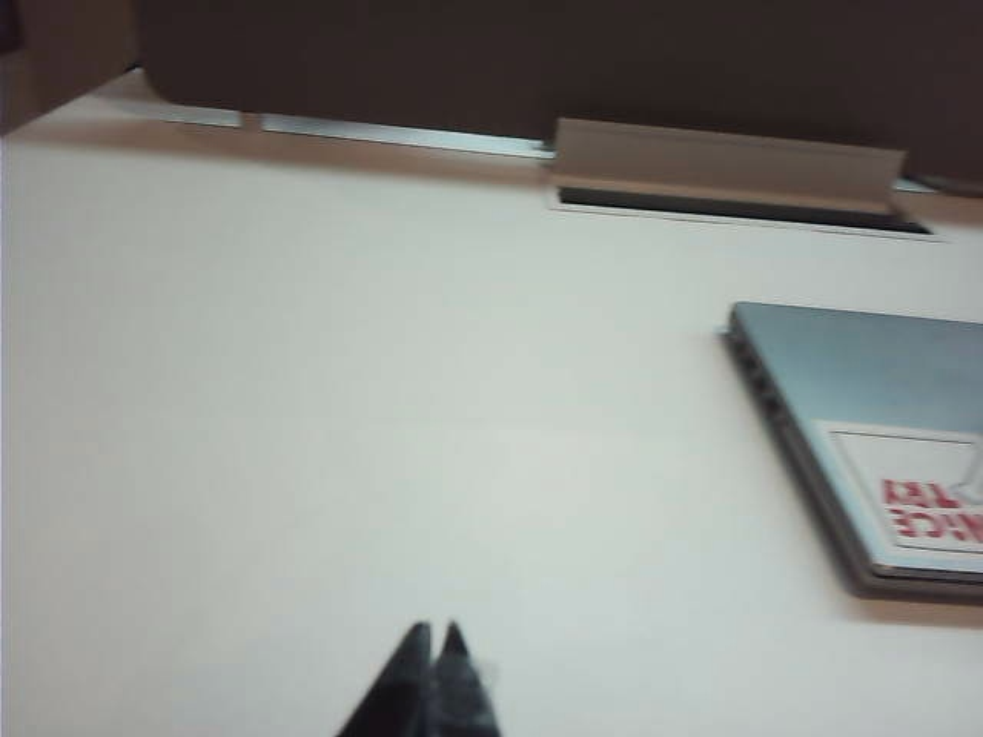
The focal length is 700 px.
Q: How far are the gripper fingertips from the white sticker in m? No need to be exact. Answer in JSON.
A: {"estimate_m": 0.31}
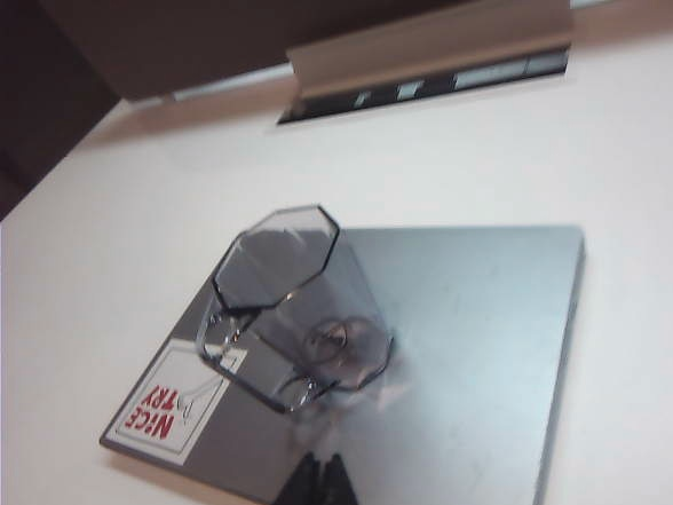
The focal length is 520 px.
Q: How far are the gripper fingertips from the white sticker at x=164, y=418 in m? No need to be exact. Answer in JSON.
A: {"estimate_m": 0.33}
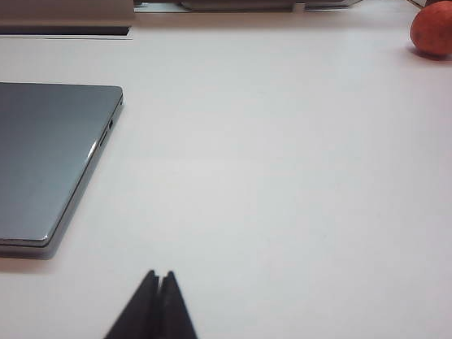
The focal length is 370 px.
Q: How far are the gripper fingertips from the laptop at x=17, y=147 in m? No need to be exact. Answer in JSON.
A: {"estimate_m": 0.28}
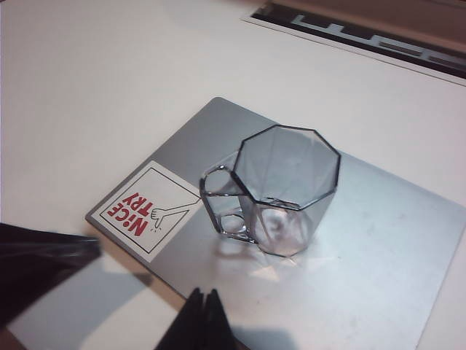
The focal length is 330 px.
Q: How far are the gripper fingertips from the white sticker in m? No need to be exact. Answer in JSON.
A: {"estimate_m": 0.27}
